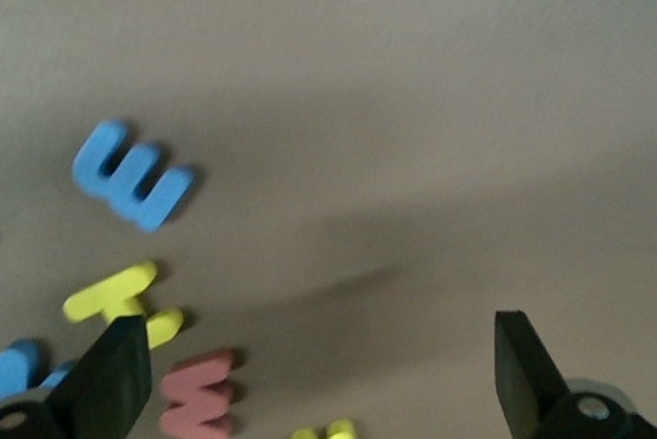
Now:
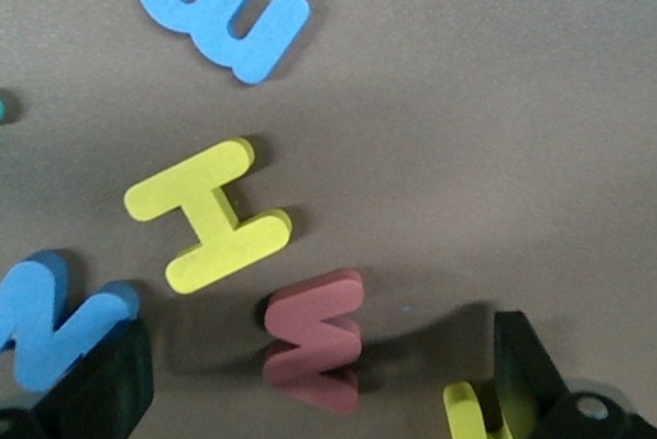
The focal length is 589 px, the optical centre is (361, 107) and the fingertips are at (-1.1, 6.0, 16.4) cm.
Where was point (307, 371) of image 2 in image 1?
[190, 422]
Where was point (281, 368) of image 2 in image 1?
[171, 420]
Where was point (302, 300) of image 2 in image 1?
[187, 372]
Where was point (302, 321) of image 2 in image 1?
[187, 387]
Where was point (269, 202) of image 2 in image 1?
[165, 305]
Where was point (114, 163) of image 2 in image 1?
[57, 281]
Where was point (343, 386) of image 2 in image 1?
[217, 432]
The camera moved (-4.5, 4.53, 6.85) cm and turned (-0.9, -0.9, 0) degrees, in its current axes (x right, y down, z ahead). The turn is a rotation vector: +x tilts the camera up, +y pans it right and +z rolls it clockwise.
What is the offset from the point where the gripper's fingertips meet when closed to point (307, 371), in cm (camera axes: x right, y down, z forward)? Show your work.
In image 1: (190, 422)
Lens distortion: small
Corrected for the turn = (190, 422) rotated by (0.9, 0.9, 0) degrees = (201, 409)
Parallax in x = 201 - 307 = -106 px
Pixels from centre = 201 - 361 = -160 px
Depth = (focal length * move right - pixels from centre * move ahead) / parallax = (589 * (-4.5) - (-160) * 6.85) / (-106) = (-2650.5 - (-1096)) / (-106) = -1554.5 / (-106) = 14.7 cm
Right of the camera = (x - centre x) * depth / focal length = (307 - 361) * 14.7 / 589 = -1.3 cm
Down from the camera = (y - centre y) * depth / focal length = (371 - 107) * 14.7 / 589 = 6.6 cm
Offset = (right, down, depth) - fingertips = (-1.3, 6.6, 14.7) - (-1.1, 6.0, 16.4) = (-0.2, 0.6, -1.7) cm
Would the fingertips close on that exact spot? yes
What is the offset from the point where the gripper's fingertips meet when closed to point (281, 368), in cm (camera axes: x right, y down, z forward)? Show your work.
In image 1: (171, 420)
Lens distortion: small
Corrected for the turn = (171, 420) rotated by (0.9, 0.9, 0) degrees = (183, 407)
Parallax in x = 183 - 281 = -98 px
Pixels from centre = 183 - 361 = -178 px
Depth = (focal length * move right - pixels from centre * move ahead) / parallax = (589 * (-4.5) - (-178) * 6.85) / (-98) = (-2650.5 - (-1219.3)) / (-98) = -1431.2 / (-98) = 14.6 cm
Right of the camera = (x - centre x) * depth / focal length = (281 - 361) * 14.6 / 589 = -2.0 cm
Down from the camera = (y - centre y) * depth / focal length = (368 - 107) * 14.6 / 589 = 6.5 cm
Offset = (right, down, depth) - fingertips = (-2.0, 6.5, 14.6) - (-1.1, 6.0, 16.4) = (-0.9, 0.5, -1.8) cm
Would the fingertips close on that exact spot? yes
